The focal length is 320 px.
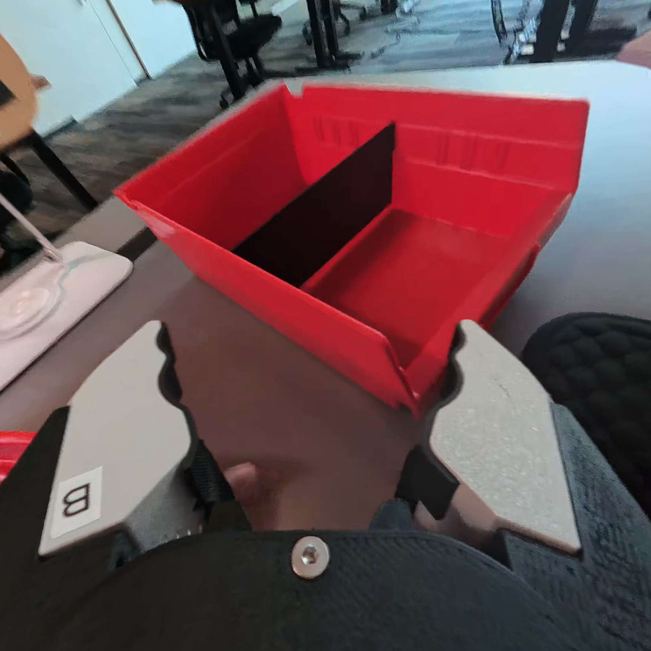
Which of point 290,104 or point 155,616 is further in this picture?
point 290,104

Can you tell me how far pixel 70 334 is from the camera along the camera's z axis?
1.096ft

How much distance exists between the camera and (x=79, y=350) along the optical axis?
31.5 cm

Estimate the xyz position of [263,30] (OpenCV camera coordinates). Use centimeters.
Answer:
(-42.8, -200.3, 224.7)

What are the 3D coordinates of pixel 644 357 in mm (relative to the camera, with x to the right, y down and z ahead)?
(180, 19, 188)

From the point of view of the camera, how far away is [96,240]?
448mm

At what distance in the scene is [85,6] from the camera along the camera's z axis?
3.396 m

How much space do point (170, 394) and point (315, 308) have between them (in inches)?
3.30

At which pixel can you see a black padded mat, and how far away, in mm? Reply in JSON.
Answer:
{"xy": [625, 372], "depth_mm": 185}

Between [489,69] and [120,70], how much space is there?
5010mm

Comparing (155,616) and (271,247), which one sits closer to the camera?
(155,616)

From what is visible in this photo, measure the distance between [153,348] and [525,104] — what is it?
0.273m

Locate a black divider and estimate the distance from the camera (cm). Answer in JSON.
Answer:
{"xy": [324, 207], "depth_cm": 26.9}

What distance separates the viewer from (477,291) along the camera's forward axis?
7.75 inches

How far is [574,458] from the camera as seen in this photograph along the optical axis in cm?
6.9

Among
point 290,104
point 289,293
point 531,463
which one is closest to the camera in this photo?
point 531,463

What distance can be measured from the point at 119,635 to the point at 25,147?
5120 mm

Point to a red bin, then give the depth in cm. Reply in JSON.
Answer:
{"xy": [419, 286], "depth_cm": 27.5}

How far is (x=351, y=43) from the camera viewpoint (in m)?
3.064

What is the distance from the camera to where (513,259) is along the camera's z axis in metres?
0.204
